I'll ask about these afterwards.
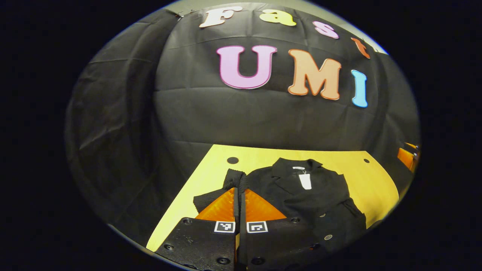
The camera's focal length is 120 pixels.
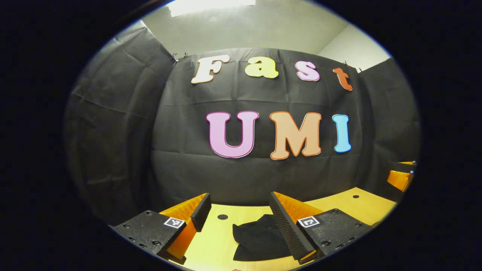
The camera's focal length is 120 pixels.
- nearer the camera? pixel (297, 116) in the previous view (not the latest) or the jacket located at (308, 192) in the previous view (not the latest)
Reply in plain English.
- It's the jacket located at (308, 192) in the previous view (not the latest).
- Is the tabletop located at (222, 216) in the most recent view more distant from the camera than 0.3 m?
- Yep.
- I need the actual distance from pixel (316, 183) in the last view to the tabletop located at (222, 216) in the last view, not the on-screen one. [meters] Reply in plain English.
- About 0.575 m.
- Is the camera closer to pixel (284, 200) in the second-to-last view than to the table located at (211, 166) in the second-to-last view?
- Yep.
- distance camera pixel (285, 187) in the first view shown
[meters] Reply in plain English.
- It's about 0.317 m away.
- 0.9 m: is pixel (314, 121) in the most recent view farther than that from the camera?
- Nope.
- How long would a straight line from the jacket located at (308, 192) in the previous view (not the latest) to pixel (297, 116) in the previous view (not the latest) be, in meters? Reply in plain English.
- Just about 0.440 m.
